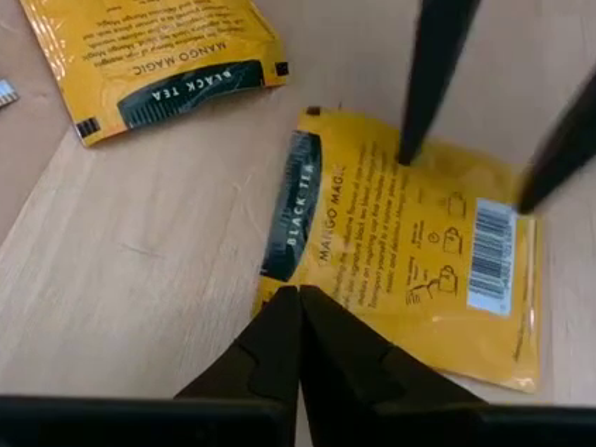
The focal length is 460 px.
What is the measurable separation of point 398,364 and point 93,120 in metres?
0.080

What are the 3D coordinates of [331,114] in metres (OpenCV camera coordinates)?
(0.009, -0.029, 0.125)

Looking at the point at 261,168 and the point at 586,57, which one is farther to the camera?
the point at 586,57

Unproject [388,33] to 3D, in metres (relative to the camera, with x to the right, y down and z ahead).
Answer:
(0.027, -0.059, 0.145)

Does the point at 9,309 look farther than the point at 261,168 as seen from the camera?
No

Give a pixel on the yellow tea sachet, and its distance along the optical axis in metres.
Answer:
(410, 254), 0.116 metres

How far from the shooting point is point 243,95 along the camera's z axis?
117 millimetres

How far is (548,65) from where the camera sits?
0.537 feet

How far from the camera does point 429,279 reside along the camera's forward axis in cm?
11.5

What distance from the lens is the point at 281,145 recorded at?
116 millimetres

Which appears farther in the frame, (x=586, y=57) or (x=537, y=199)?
(x=586, y=57)

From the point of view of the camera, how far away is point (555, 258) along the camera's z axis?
0.131m

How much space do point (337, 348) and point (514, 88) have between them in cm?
11.9

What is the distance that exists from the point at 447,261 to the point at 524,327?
23mm

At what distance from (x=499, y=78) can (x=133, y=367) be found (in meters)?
0.139

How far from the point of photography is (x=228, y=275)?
3.86 inches

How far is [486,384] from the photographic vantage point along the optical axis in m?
0.108

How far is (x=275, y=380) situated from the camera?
6.2 cm
